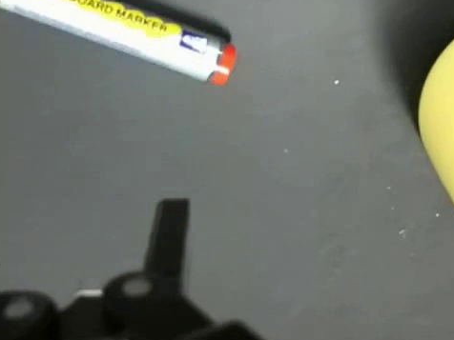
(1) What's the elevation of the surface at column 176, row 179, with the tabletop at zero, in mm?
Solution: 0 mm
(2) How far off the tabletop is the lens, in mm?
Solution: 266 mm
